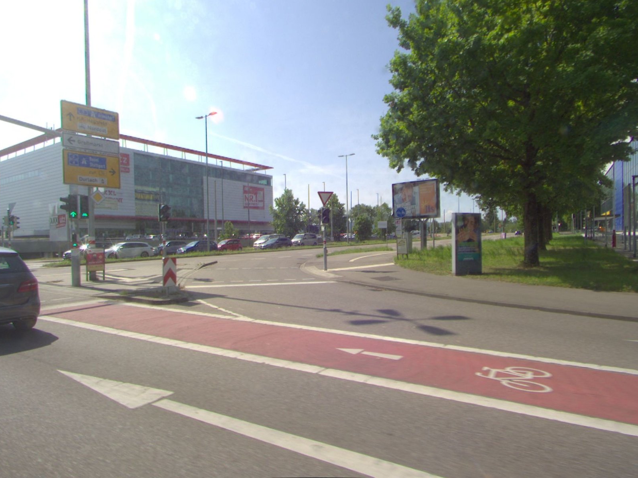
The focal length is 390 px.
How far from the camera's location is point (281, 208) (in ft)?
243

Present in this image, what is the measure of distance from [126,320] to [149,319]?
0.47 metres

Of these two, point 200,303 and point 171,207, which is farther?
point 171,207

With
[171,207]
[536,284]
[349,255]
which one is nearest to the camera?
[536,284]

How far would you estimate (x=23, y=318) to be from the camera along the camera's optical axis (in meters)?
6.34

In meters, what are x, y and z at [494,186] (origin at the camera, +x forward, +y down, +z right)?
(15.98, -2.05, 7.11)

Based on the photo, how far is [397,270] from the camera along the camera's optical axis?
18239 mm

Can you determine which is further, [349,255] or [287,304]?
[349,255]

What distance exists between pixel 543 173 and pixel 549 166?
1.24 ft

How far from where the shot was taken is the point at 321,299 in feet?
35.9

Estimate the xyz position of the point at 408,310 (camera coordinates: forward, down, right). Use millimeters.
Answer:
(9271, 1628, 2134)

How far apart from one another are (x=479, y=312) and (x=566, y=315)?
1783mm

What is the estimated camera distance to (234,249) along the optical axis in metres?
38.4

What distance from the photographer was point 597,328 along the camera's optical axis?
726 centimetres

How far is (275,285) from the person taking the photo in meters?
14.2

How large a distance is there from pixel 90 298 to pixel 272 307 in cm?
547

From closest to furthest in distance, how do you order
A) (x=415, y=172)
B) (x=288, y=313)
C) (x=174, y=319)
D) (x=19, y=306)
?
(x=19, y=306), (x=174, y=319), (x=288, y=313), (x=415, y=172)

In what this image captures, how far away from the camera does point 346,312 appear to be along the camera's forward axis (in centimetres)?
883

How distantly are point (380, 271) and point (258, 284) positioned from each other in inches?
252

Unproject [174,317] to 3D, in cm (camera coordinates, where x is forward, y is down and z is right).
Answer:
(822, 159, -305)

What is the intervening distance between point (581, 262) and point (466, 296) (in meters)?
12.3

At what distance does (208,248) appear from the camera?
123ft

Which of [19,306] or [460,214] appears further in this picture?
[460,214]
